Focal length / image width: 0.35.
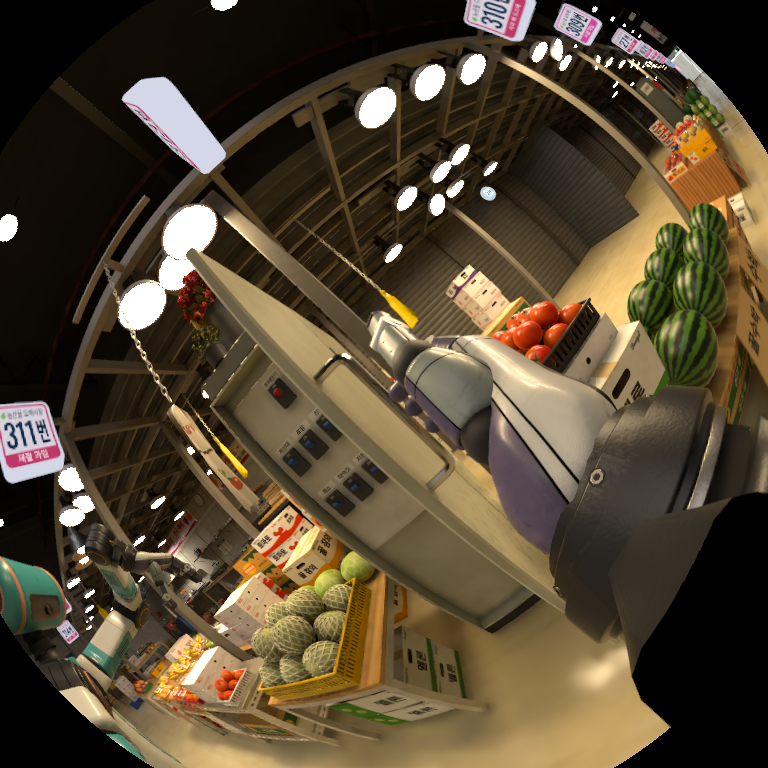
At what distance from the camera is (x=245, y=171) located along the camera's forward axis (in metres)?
4.54

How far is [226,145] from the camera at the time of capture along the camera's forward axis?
810 mm

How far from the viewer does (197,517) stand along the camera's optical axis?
4.65m

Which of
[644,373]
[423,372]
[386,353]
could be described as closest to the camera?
[423,372]

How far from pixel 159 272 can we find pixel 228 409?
964mm

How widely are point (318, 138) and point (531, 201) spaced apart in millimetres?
5255

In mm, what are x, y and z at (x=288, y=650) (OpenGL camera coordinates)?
(-301, -841, -513)

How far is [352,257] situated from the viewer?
315.1 cm

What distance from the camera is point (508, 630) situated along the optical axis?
73.7 cm

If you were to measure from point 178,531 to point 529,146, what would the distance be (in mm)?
11714

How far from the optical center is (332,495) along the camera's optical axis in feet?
2.71

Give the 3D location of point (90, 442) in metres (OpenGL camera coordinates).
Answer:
(-9.628, -1.919, -4.884)

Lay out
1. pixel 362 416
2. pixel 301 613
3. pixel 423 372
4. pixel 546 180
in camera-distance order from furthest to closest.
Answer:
1. pixel 546 180
2. pixel 301 613
3. pixel 362 416
4. pixel 423 372

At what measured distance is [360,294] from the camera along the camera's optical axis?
14.316 ft

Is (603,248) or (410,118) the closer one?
(410,118)

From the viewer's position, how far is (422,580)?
84.7 cm

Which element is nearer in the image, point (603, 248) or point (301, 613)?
point (301, 613)

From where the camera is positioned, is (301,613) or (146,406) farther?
(146,406)

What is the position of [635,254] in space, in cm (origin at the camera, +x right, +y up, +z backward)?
(325.1, 167.4, -210.5)

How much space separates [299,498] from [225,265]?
76.05 inches

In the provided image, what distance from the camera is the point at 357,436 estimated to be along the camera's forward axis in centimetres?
31.0

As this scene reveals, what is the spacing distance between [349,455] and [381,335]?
75.8 cm

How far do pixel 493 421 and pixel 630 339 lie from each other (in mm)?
621
